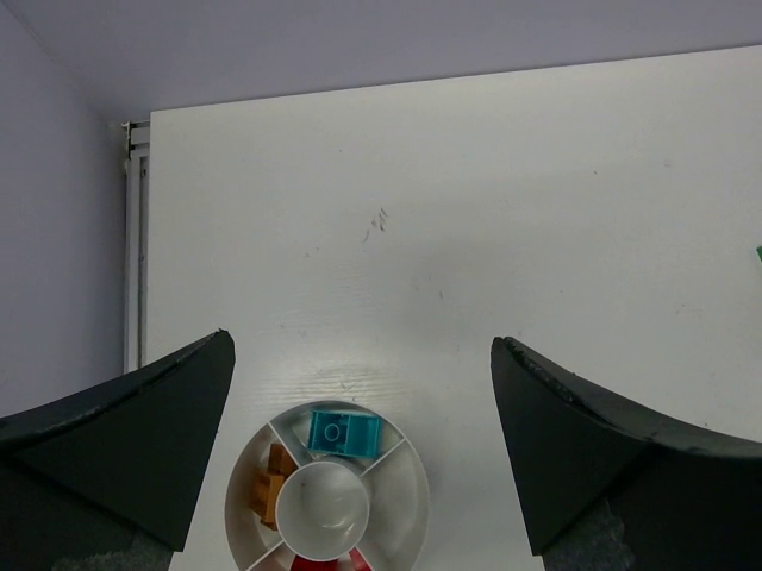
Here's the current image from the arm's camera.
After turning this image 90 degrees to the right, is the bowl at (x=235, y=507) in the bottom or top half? top
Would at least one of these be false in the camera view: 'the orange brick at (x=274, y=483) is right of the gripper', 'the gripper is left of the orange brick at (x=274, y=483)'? yes
